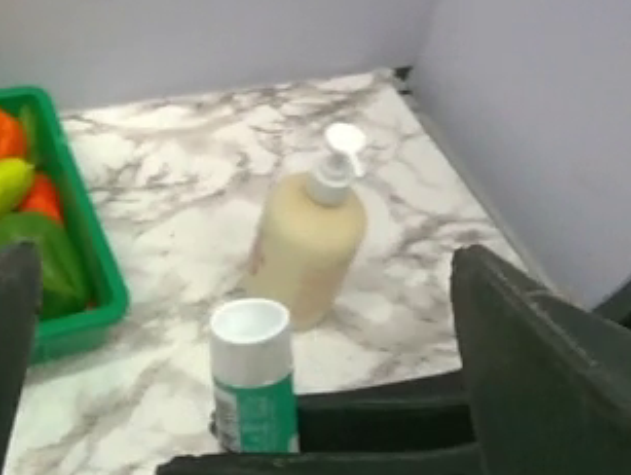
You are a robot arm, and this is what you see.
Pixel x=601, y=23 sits 701 mm from the camera.
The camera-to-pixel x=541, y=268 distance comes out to 819 mm.
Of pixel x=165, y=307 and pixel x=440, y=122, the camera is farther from pixel x=440, y=122.
